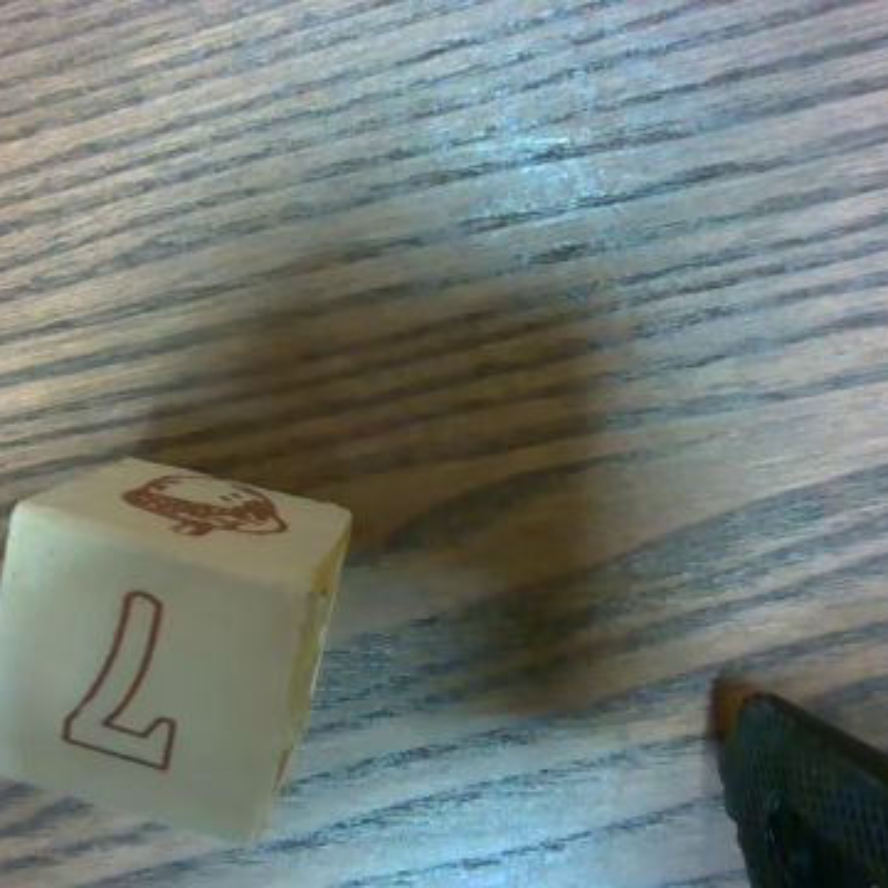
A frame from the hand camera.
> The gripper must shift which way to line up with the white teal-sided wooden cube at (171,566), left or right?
Left.
